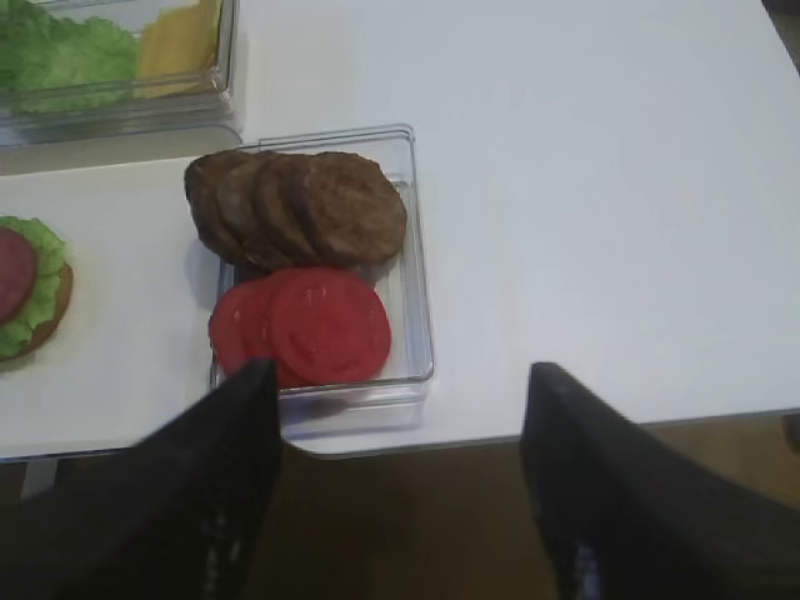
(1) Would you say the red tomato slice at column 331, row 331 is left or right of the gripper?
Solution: left
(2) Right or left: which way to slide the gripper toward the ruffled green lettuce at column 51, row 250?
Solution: left
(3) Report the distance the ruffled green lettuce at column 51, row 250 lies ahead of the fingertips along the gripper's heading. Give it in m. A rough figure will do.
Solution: 0.31 m
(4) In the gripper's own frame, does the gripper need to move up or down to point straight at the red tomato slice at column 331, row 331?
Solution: down
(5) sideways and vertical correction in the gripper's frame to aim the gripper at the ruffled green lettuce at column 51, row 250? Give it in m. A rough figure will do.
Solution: left by 0.25 m, down by 0.07 m
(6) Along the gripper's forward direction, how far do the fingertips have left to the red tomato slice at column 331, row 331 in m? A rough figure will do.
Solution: 0.24 m
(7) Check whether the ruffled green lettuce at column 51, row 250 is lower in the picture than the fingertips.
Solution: no
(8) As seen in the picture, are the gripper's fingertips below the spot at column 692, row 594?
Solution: no
